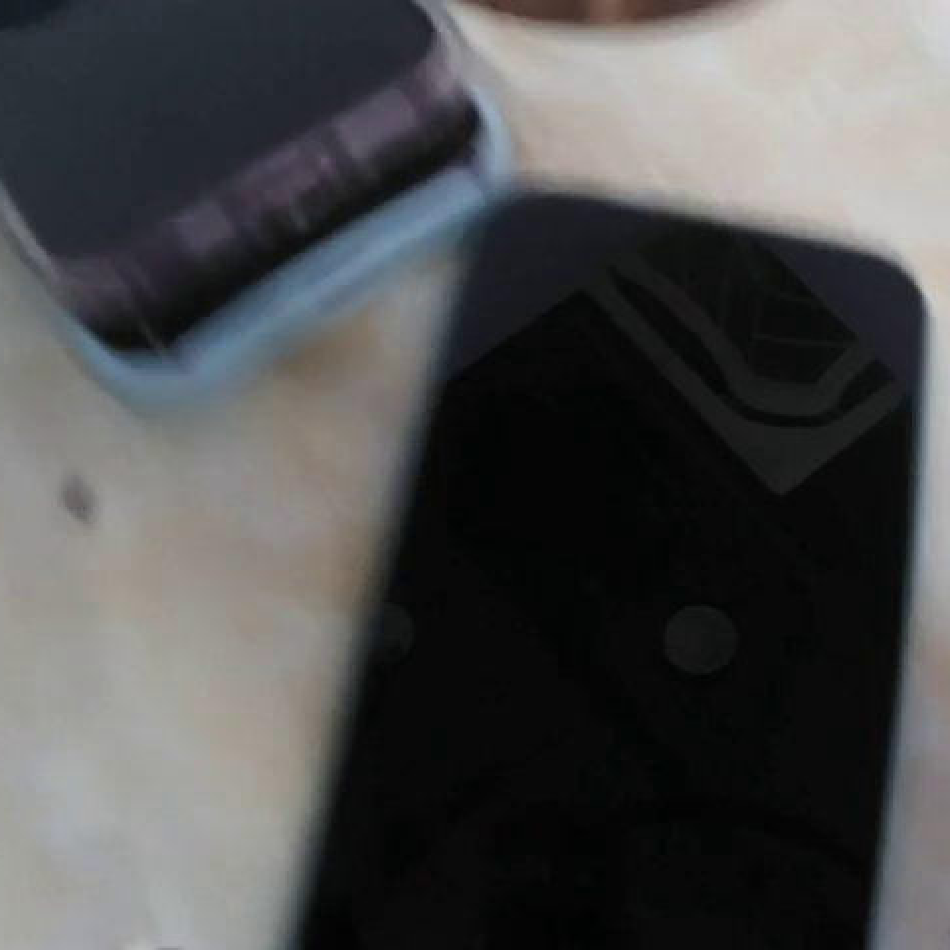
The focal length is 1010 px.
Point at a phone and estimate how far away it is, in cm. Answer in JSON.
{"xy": [620, 727], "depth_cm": 12.7}
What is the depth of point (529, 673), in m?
0.130
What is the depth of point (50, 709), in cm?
12.8
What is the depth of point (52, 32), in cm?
14.8
